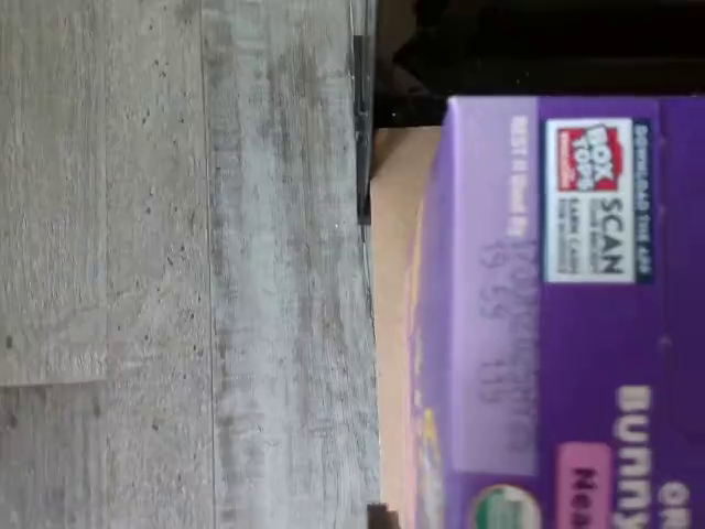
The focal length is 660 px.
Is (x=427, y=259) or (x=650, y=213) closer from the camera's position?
(x=650, y=213)

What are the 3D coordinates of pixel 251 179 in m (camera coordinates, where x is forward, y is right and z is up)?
(0.379, -0.063, 0.055)

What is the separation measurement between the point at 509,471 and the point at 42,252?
1.126ft

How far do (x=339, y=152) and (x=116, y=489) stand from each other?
0.22m

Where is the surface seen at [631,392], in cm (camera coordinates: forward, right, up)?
(9.6, 3.9, -1.7)

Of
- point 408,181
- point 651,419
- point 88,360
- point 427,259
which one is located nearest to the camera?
point 651,419

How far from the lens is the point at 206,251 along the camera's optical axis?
0.37m

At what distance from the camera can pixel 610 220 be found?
3.88 inches

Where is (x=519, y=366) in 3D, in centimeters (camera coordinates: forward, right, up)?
(9.8, 2.3, -1.3)

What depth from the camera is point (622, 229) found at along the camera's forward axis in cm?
9.8

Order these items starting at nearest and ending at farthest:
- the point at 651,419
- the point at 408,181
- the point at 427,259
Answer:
the point at 651,419 → the point at 427,259 → the point at 408,181

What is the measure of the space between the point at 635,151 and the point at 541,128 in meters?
0.01

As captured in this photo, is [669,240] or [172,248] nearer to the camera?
[669,240]

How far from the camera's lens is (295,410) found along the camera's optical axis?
0.37 m

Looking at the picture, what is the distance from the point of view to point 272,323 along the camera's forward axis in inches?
14.59

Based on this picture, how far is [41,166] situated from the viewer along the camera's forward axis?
37.8 cm

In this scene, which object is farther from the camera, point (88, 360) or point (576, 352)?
point (88, 360)

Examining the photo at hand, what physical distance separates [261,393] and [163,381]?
0.05m

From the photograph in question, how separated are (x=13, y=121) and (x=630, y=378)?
38.4 cm

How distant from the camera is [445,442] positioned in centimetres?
10.5

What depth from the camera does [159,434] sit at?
1.190ft

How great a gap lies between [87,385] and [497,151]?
0.32 meters

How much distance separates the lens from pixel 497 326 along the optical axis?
0.10 m
